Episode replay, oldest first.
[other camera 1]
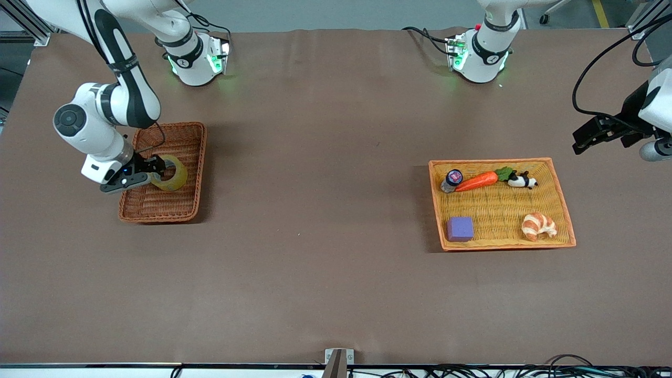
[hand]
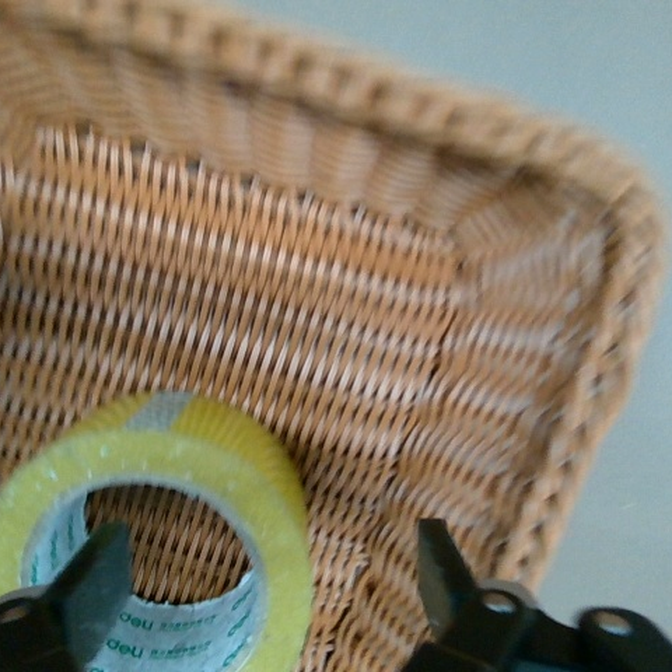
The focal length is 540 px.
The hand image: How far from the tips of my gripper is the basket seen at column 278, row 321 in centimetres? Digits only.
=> 8.3
